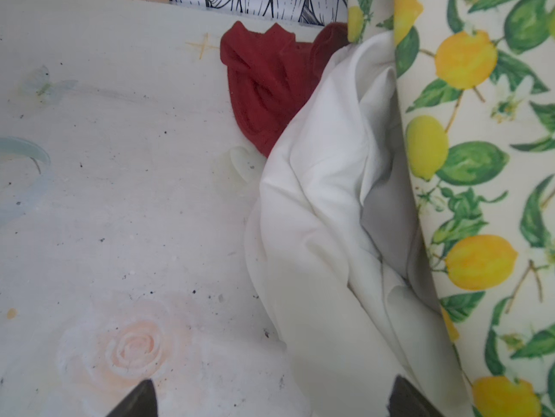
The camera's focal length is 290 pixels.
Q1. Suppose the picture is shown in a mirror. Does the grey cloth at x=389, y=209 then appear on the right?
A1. no

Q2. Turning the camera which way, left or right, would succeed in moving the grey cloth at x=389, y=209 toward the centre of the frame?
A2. right

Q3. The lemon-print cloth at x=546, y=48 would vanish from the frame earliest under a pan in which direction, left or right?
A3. left

